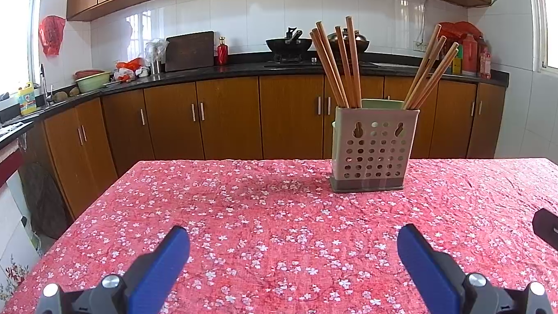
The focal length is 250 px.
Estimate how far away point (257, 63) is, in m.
1.665
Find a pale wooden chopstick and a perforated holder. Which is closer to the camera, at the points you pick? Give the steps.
Pale wooden chopstick: at (419, 87), depth ≈ 32.5 cm
Perforated holder: at (373, 137), depth ≈ 36.8 cm
Comparison: 32.5 < 36.8
Answer: pale wooden chopstick
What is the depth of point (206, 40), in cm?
171.2
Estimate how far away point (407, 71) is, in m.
1.390
